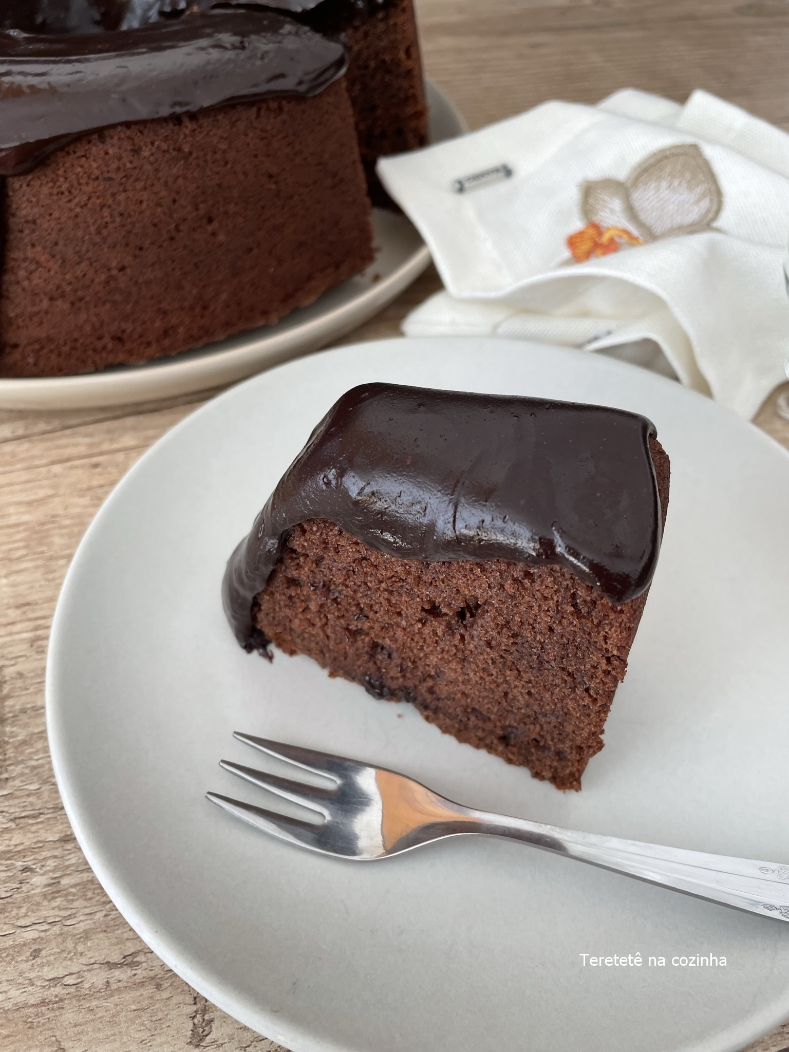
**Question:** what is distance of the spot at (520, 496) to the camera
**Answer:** It's roughly 23.9 centimeters from the lens.

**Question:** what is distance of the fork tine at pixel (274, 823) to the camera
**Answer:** It's roughly 25.0 centimeters from the lens.

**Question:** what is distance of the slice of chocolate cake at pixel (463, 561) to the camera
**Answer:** It's roughly 25.0 centimeters from the lens.

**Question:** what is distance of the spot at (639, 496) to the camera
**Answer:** It's roughly 23.7 centimeters from the lens.

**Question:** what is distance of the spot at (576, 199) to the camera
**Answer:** It's roughly 36.7 centimeters from the lens.

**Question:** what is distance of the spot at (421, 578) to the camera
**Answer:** It's roughly 25.8 centimeters from the lens.

